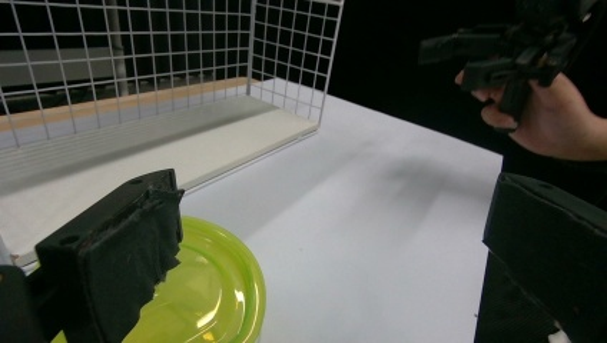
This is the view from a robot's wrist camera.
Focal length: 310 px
Q: In this picture, how far from the camera is pixel (x=318, y=190) (cm)? Return JSON.
A: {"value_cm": 35.3}
Q: Range to pixel (x=460, y=299) (cm)? Return JSON.
A: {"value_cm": 24.9}
Q: Pixel (x=411, y=185) closer than 27 cm to the lens? Return JSON.
A: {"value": false}
Q: Where along the depth axis is pixel (x=112, y=112), counting from the camera (cm)? Return JSON.
A: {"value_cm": 41.3}
Q: Checking: how far is pixel (x=338, y=133) from my camera right now (cm)? Return JSON.
A: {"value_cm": 51.2}
Q: Could you estimate how far pixel (x=271, y=155) is from the camera (cm)? Return JSON.
A: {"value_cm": 40.6}
